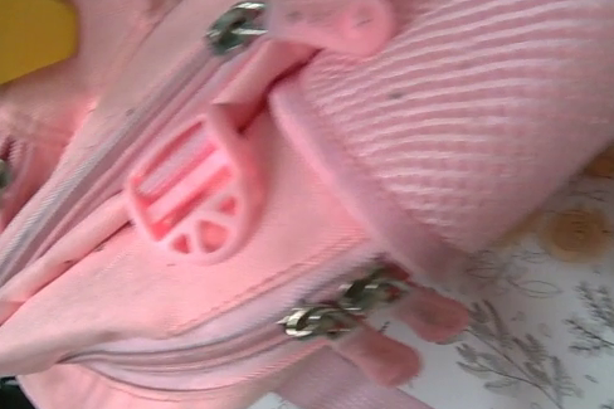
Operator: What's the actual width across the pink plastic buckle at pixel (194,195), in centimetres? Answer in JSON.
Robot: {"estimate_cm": 3.5}
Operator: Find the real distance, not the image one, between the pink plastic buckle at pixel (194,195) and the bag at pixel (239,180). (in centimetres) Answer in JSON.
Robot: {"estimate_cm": 1.4}
